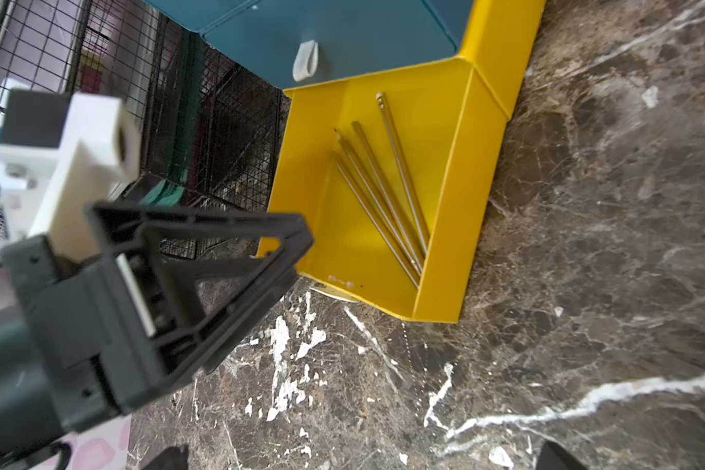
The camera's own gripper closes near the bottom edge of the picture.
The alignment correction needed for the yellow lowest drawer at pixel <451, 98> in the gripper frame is 74 mm right and 79 mm up.
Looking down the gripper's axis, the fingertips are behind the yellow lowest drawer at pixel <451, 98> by 236 mm.
